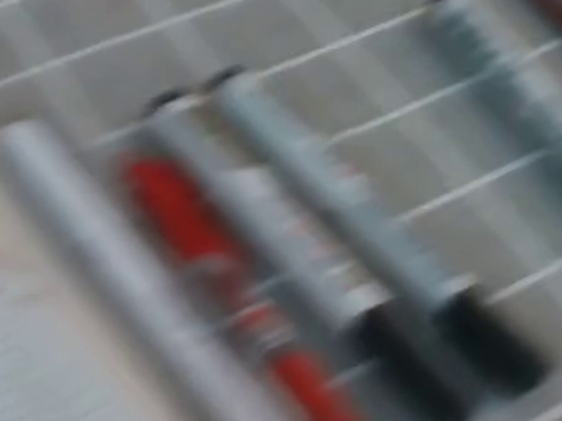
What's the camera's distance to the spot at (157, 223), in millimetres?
366 mm
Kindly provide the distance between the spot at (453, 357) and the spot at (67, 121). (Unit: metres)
0.154 m
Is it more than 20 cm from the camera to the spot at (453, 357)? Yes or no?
yes
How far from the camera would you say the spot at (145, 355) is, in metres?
0.333 m
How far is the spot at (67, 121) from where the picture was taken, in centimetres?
40.0 cm
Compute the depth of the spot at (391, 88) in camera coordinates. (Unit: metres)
0.401 m
